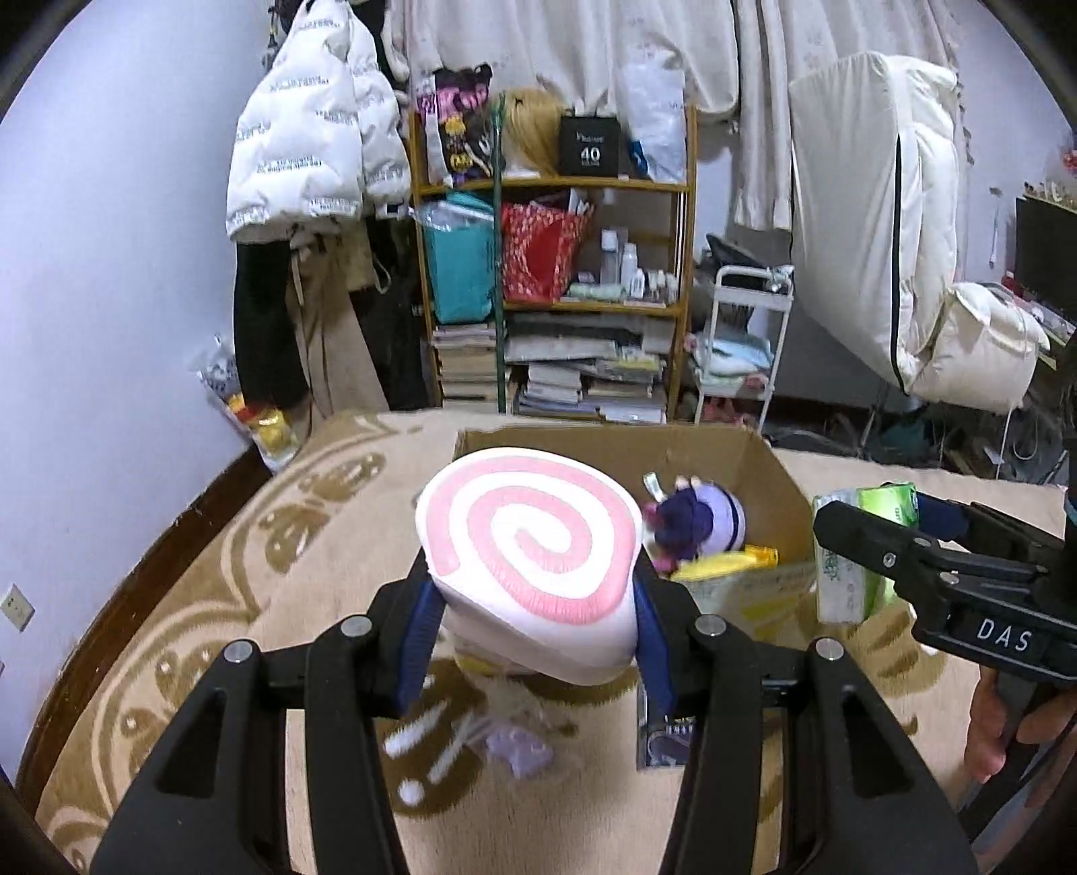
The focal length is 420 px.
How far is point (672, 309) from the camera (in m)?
0.98
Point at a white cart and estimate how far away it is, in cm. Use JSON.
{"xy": [779, 278], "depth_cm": 74.7}
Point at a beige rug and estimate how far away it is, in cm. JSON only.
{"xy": [304, 557], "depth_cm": 33.3}
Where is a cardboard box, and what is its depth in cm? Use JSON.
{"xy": [731, 457], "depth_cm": 32.8}
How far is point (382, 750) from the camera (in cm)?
20.1
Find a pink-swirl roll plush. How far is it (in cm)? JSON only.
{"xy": [532, 539], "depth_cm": 10.4}
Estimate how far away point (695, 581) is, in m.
0.19
